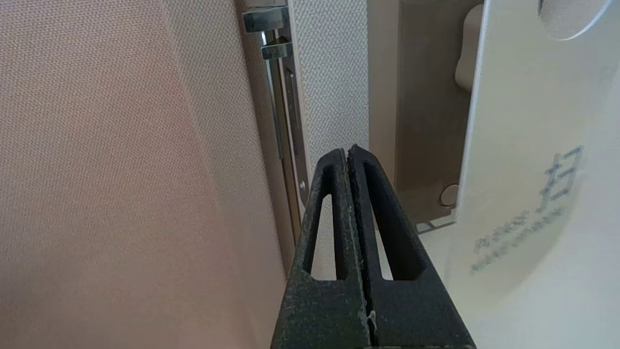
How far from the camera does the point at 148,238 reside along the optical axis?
27.3 cm

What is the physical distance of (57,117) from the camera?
0.727 ft

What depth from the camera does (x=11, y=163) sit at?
0.23 metres

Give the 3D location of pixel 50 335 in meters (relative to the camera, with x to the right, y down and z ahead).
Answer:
(-0.195, 0.121, 0.288)

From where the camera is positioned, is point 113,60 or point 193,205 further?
point 193,205

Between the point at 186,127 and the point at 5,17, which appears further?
the point at 186,127

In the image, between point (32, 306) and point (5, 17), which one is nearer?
point (5, 17)

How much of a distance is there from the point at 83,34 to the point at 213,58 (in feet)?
0.22

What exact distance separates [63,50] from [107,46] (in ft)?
0.07

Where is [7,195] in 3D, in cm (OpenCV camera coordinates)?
(-18.4, 1.3, 23.5)

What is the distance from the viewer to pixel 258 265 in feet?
0.98

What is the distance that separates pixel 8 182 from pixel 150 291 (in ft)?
0.40

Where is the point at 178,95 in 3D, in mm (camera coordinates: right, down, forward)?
(-78, -47, 230)

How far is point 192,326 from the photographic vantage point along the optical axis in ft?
1.05

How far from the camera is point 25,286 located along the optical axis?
10.43 inches

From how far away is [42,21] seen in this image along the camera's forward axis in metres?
0.20

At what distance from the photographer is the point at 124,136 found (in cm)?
23.6

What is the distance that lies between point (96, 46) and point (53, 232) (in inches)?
5.05

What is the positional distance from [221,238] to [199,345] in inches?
4.50

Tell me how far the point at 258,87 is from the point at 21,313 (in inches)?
9.29

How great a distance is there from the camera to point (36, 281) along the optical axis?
26.6cm
